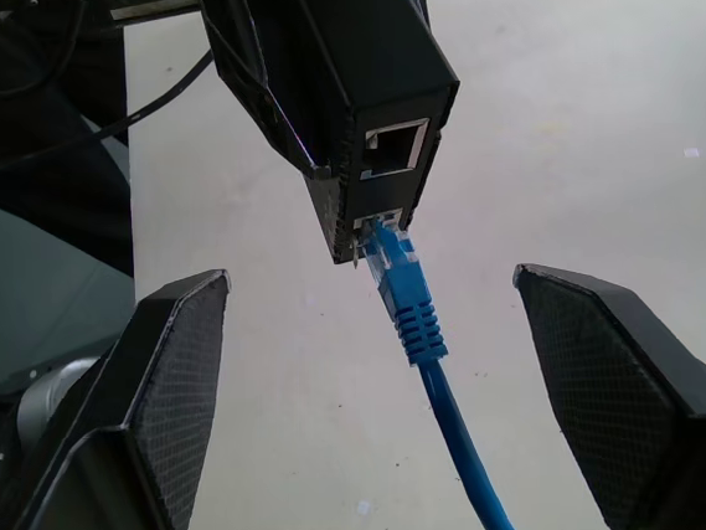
> How far from the camera would you say the surface at (127,395) is?
6.0 cm
> Distance of the surface at (535,205) relative to the surface at (127,395)?
22.0 cm
> Is the surface at (350,356) farther from the camera than the surface at (181,341)?
Yes
> Depth reading at the surface at (535,205)?
24.1 cm
> Estimate the distance that separates the surface at (181,341) and the surface at (340,488).
14.7 cm
> What distance is the surface at (357,519) from the camera at?
18.9 cm
> Of the surface at (601,117) and the surface at (340,488), which one is farther from the camera?
The surface at (601,117)
> Give me the direct distance from the surface at (357,519) to the surface at (601,117).
22.6 cm
